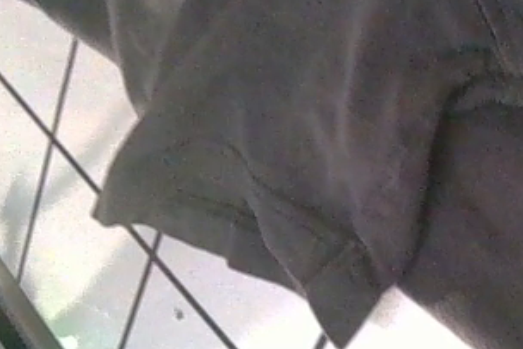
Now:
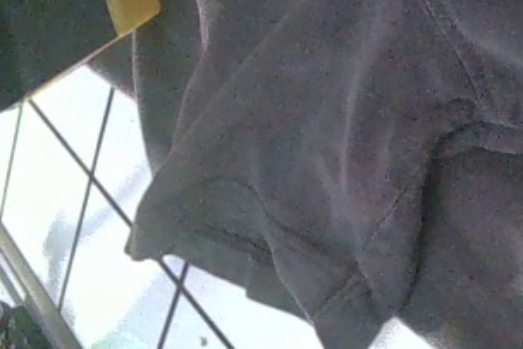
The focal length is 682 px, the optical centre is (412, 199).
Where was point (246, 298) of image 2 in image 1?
[228, 268]
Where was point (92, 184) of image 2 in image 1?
[53, 147]
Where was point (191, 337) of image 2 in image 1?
[165, 310]
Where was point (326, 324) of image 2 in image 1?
[319, 294]
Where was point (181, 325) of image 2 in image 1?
[154, 297]
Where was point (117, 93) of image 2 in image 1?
[82, 46]
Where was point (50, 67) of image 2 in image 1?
moved
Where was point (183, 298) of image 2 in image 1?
[156, 268]
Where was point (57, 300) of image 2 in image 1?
[16, 271]
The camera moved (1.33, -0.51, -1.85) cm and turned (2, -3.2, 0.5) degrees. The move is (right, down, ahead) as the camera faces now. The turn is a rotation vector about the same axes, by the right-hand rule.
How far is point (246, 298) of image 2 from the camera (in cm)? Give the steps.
Same point in image 1: (228, 268)
Lens distortion: small
Without the rotation = (228, 268) rotated by (-2, 3.2, -0.5) degrees = (268, 292)
Parallax in x = 268 - 246 = 22 px
Pixels from centre = 268 - 412 = -144 px
Depth = (focal length * move right - pixels from centre * move ahead) / parallax = (682 * 1.33 - (-144) * (-1.85)) / 22 = (907.06 - 266.4) / 22 = 640.66 / 22 = 29.1 cm
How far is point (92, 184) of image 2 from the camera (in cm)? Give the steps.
Same point in image 1: (53, 147)
Lens distortion: small
Without the rotation = (53, 147) rotated by (-2, 3.2, -0.5) degrees = (101, 175)
Parallax in x = 101 - 92 = 9 px, too small to triangulate
Estimated depth ~ 38.1 cm
